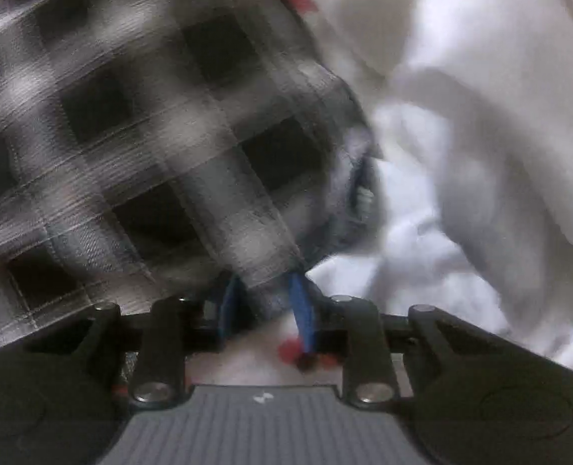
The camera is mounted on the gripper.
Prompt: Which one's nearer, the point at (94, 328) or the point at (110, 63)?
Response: point at (94, 328)

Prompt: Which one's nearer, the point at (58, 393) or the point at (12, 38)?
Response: point at (58, 393)

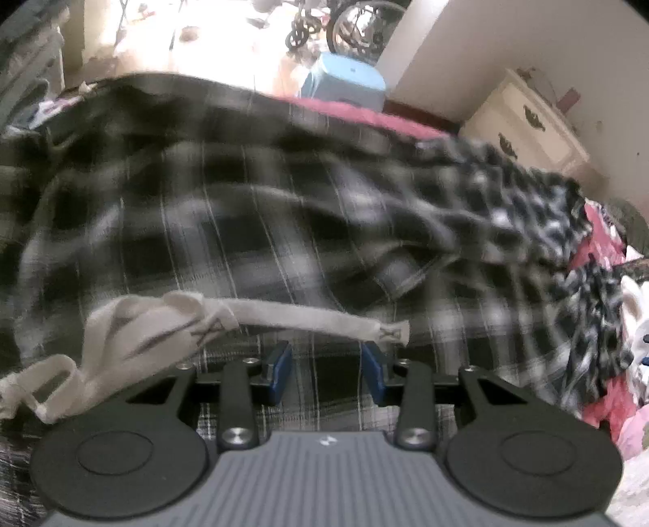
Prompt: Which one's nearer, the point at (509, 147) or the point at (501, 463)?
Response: point at (501, 463)

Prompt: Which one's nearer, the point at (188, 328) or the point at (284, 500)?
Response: point at (284, 500)

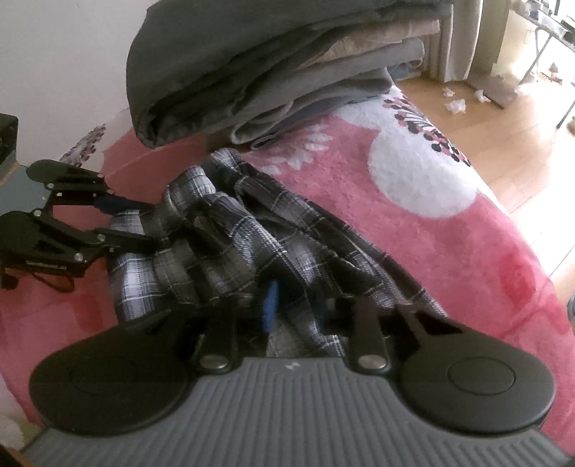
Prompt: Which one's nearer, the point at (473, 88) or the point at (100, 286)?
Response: point at (100, 286)

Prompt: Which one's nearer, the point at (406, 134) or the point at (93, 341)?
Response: point at (93, 341)

